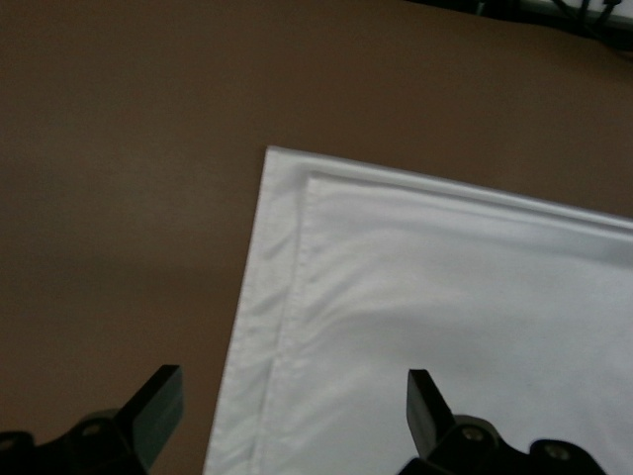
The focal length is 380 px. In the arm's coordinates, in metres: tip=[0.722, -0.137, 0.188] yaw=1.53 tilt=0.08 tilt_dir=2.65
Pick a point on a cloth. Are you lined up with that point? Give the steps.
Cloth: pixel (383, 272)
Spot straight below the gripper: (302, 305)
Offset right in the image ≈ 0.075 m
Offset up in the image ≈ 0.029 m
Image right, in the arm's axes = (cos(yaw), sin(yaw)) = (cos(1.53), sin(1.53)) = (0.041, 0.999)
Image up, in the arm's axes = (-sin(yaw), cos(yaw)) = (-0.999, 0.041)
Move = offset right × image right + offset up × image up = 0.075 × (0.041, 0.999) + 0.029 × (-0.999, 0.041) = (-0.026, 0.076) m
Target = tip + move = (0.722, -0.137) + (-0.026, 0.076) = (0.696, -0.061) m
Length of the move = √((-0.026)² + 0.076²) = 0.080 m
Lined up (within 0.02 m)? 0.080 ≥ 0.02, so no
